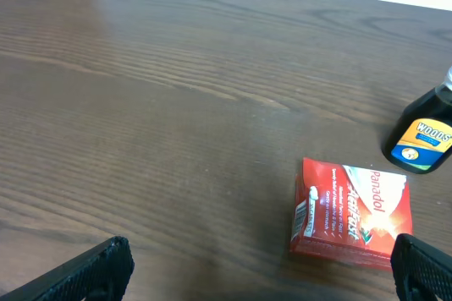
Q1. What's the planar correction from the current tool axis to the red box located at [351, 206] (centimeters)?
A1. Move 7.1 centimeters to the right and 5.1 centimeters down.

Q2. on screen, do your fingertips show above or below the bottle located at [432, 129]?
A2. The fingertips appear below the bottle located at [432, 129] in the photo.

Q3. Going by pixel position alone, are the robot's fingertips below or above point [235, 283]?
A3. The robot's fingertips appear above point [235, 283] in the shot.

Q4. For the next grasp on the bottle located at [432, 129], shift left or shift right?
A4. Should be right.

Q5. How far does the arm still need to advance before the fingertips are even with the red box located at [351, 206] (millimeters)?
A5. 92 millimeters in the pointing direction.

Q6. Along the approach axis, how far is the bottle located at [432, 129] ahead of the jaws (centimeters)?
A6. About 13.5 centimeters, forward only.

